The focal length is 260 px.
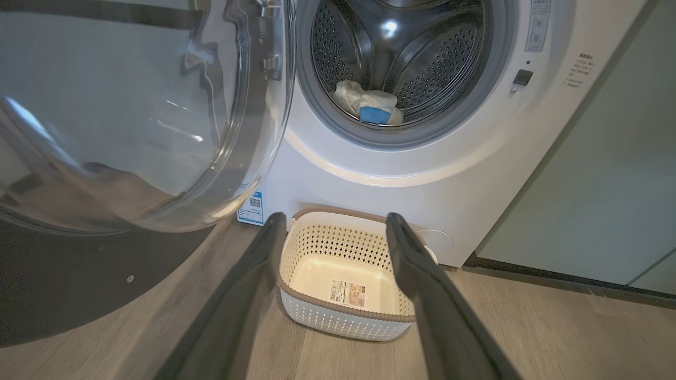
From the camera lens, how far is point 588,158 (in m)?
0.426

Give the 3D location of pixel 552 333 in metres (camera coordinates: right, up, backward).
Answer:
(0.489, -0.341, -0.568)

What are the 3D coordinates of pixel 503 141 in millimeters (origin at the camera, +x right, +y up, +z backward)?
(281, 71, -436)

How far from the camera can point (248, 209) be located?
0.656m

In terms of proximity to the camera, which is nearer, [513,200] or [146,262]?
[146,262]

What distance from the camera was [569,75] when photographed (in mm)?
358

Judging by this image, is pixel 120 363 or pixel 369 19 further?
pixel 369 19

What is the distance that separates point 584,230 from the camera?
521 mm

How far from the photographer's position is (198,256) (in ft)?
2.074

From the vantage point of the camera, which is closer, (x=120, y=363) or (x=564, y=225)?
(x=120, y=363)

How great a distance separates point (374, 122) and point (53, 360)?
0.750m

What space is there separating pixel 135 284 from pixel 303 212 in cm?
34.8

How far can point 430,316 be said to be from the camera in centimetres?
6.6

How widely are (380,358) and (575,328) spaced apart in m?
0.491

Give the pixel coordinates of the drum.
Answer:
[422, 53]

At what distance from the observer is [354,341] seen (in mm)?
504

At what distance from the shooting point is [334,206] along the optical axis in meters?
0.593

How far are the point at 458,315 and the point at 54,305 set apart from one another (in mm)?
269
